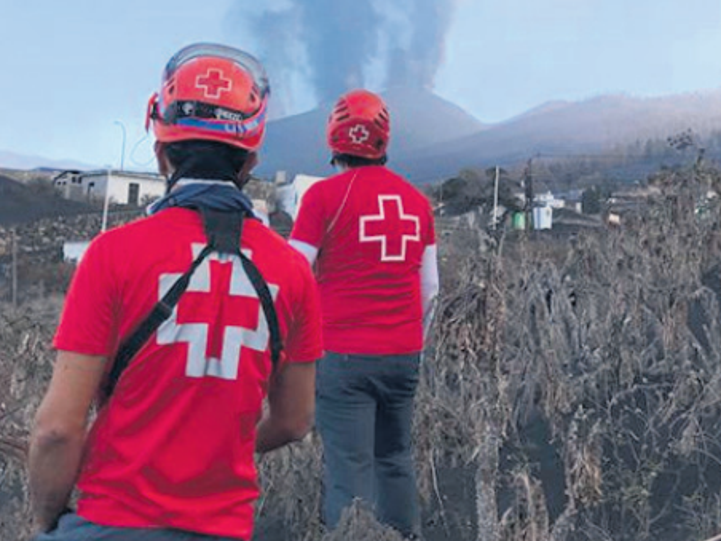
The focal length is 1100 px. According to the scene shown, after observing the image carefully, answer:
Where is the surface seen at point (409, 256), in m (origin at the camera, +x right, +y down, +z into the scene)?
(0.18, -0.05, 4.01)

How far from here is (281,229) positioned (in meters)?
34.1

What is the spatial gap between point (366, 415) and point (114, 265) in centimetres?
195

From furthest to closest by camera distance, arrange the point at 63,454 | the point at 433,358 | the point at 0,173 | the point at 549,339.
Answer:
the point at 0,173, the point at 549,339, the point at 433,358, the point at 63,454

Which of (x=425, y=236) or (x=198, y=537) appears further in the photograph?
(x=425, y=236)

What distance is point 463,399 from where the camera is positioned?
512 centimetres

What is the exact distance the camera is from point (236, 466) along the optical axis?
2279 mm

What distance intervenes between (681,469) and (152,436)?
3588 millimetres

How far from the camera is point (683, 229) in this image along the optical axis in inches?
345

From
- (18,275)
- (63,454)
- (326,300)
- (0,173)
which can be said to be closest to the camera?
(63,454)

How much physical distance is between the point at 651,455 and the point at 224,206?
144 inches

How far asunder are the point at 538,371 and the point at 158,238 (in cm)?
424

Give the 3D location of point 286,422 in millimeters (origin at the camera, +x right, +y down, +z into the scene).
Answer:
(-168, 343, 2521)

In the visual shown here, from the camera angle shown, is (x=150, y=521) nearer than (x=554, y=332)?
Yes

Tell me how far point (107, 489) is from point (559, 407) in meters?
3.99

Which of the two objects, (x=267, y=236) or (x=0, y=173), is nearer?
(x=267, y=236)

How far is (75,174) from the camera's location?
4513cm

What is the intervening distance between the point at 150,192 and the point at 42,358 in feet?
121

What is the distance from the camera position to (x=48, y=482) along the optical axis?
2195mm

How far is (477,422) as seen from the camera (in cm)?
416

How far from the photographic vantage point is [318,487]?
4.89 meters

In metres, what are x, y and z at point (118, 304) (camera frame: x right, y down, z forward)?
(-0.46, 0.06, 2.13)

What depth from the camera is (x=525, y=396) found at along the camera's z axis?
6124 mm
